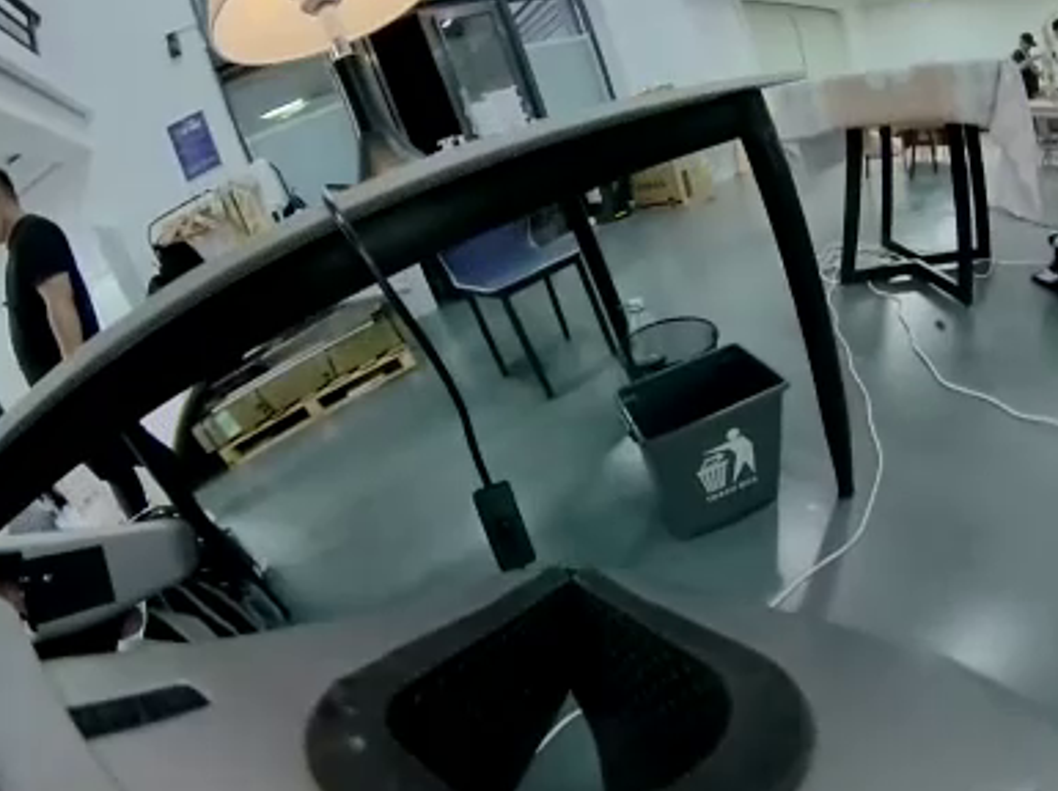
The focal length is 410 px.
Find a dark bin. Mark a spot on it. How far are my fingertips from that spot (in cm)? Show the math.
Where the fingertips would meet: pixel (543, 564), depth: about 10.7 cm
Dark bin: pixel (707, 424), depth: about 61.8 cm
Forward = object depth - fingertip depth = 61.8 - 10.7 = 51.1 cm
Right of the fingertips: about 21.9 cm
Down from the fingertips: about 3.2 cm
Total distance = sqrt(forward^2 + right^2 + down^2) = sqrt(51.1^2 + 21.9^2 + 3.2^2) = 55.7 cm
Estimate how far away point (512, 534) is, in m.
0.264
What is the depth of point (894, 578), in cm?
53.8
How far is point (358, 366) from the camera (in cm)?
209.0
